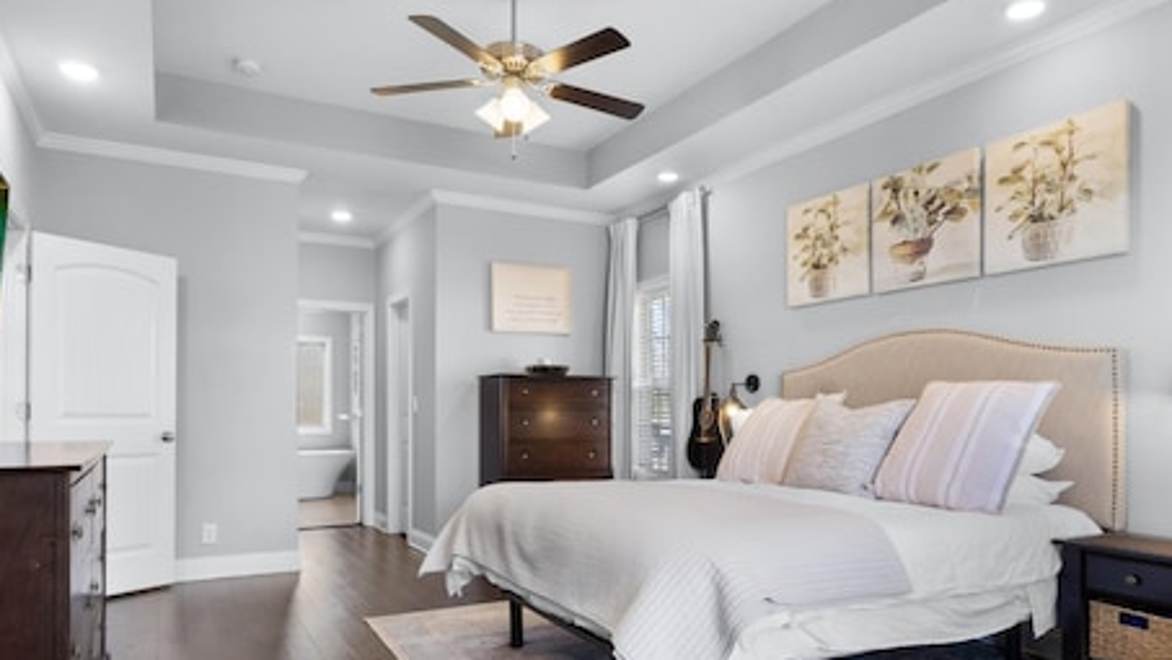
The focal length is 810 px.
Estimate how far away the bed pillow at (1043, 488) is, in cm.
321.9
